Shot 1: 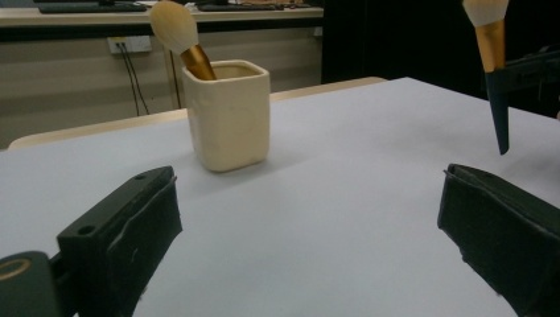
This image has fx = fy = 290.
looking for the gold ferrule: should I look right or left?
right
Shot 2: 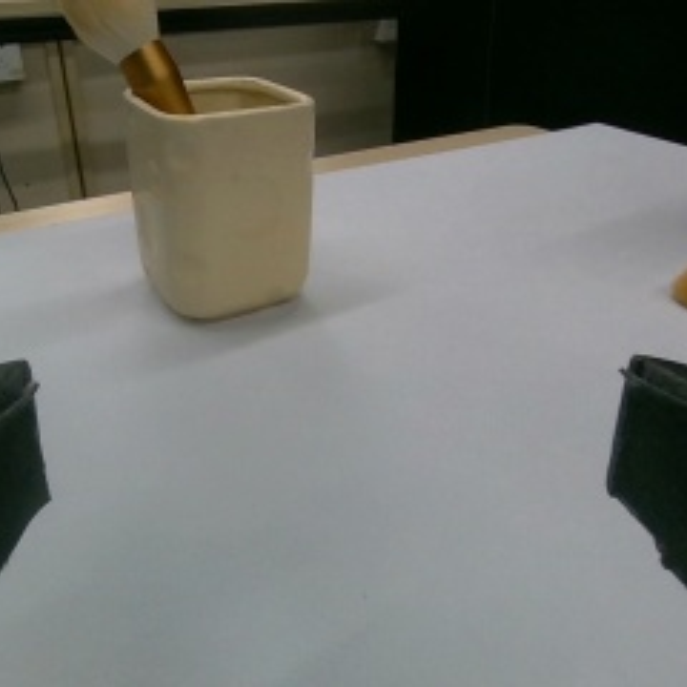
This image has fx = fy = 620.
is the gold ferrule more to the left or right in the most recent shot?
left
